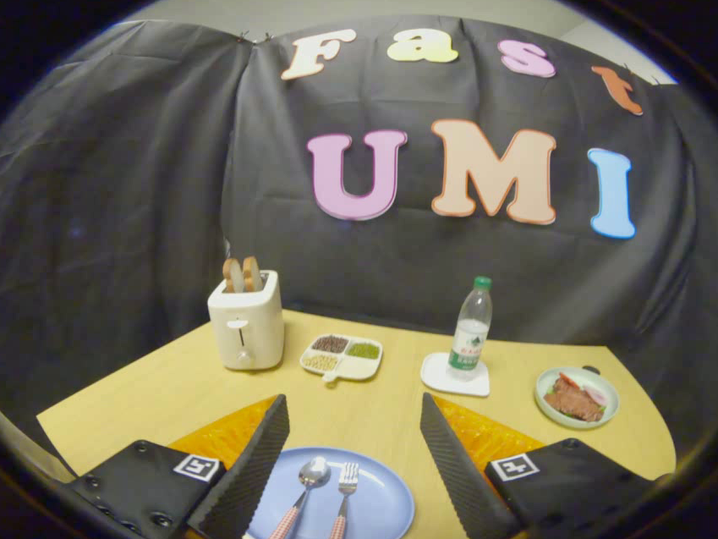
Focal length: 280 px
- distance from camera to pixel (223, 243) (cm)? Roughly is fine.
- 88 centimeters.
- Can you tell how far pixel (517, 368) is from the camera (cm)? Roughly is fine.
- 50 centimeters.
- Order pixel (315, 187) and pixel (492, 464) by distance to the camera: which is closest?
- Pixel (492, 464).
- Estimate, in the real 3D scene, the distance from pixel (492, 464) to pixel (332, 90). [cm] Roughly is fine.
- 94 centimeters.
